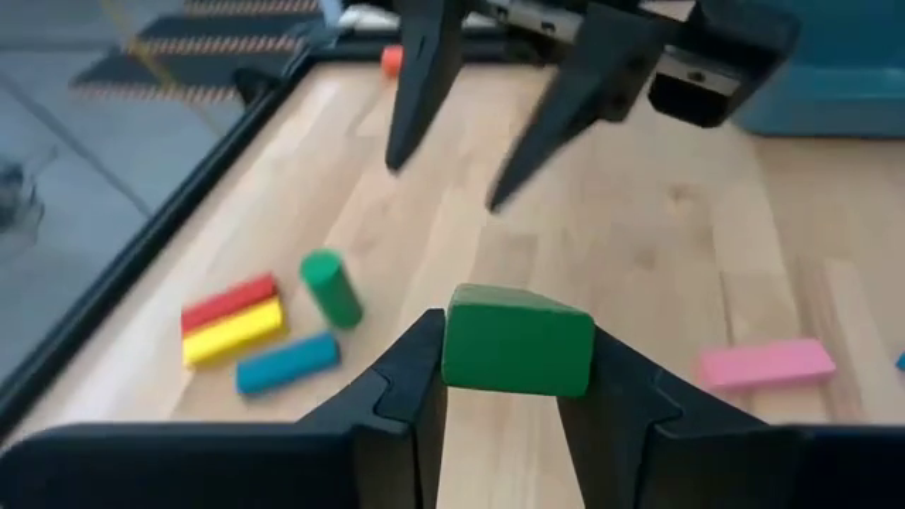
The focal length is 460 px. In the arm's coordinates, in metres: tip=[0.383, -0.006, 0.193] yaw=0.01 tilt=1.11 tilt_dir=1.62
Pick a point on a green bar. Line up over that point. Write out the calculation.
Green bar: at (519, 340)
Where the gripper would land: below the image
Error right in the image ≈ 0.004 m
Error up in the image ≈ -0.020 m (measured in the arm's xy plane; from this camera angle, the point appears above the landing spot)
Image right, in the arm's axes = (cos(yaw), sin(yaw)) = (cos(0.01), sin(0.01)) = (1.000, 0.010)
Image up, in the arm's axes = (-sin(yaw), cos(yaw)) = (-0.010, 1.000)
Move = error right × image right + error up × image up = 0.004 × (1.000, 0.010) + (-0.020) × (-0.010, 1.000) = (0.004, -0.020) m
New position = tip + move = (0.383, -0.006) + (0.004, -0.020) = (0.387, -0.026) m
Distance to move = √(0.004² + (-0.020)²) = 0.02040 m
Lined up to begin with (within 0.02 m)? 0.02040 ≥ 0.02, so no
